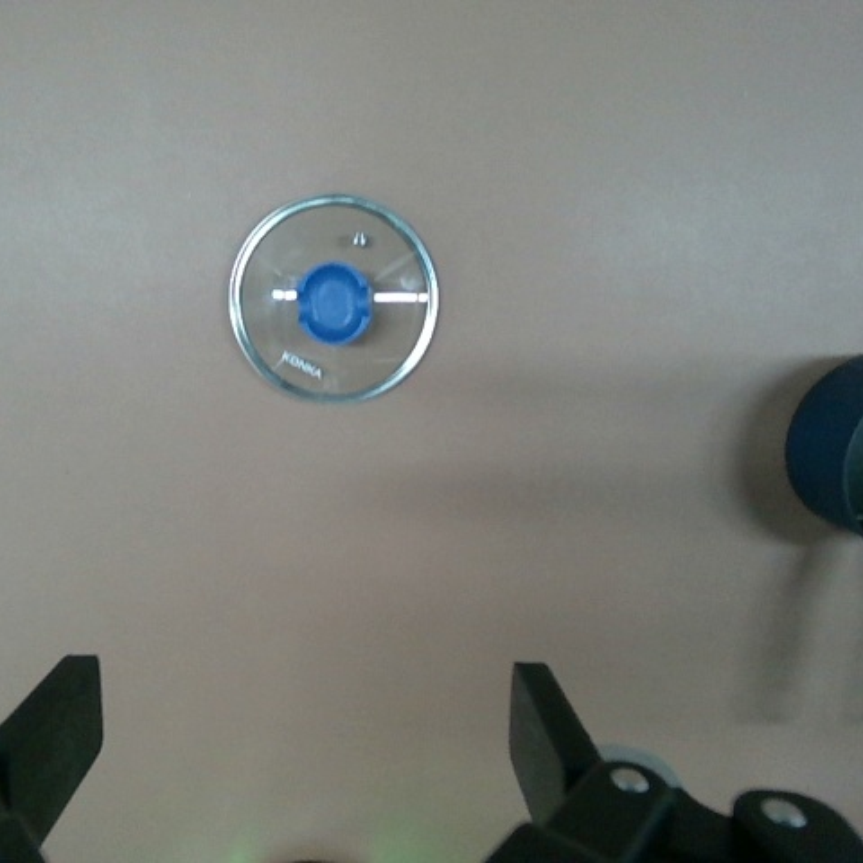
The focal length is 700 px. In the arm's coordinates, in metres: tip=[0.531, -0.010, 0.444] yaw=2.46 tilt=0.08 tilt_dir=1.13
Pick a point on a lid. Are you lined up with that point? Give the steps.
Lid: pixel (335, 279)
Spot straight below the gripper: (329, 427)
Gap right in the image ≈ 0.008 m
Gap up in the image ≈ 0.122 m
Image right, in the arm's axes = (cos(yaw), sin(yaw)) = (cos(2.46), sin(2.46)) = (-0.777, 0.630)
Image up, in the arm's axes = (-sin(yaw), cos(yaw)) = (-0.630, -0.777)
Move = gap right · image right + gap up · image up = 0.008 · (-0.777, 0.630) + 0.122 · (-0.630, -0.777) = (-0.083, -0.090) m
Target = tip + move = (0.531, -0.010) + (-0.083, -0.090) = (0.448, -0.100) m
Length of the move = √((-0.083)² + (-0.090)²) = 0.122 m
Lined up (within 0.02 m)? 0.122 ≥ 0.02, so no
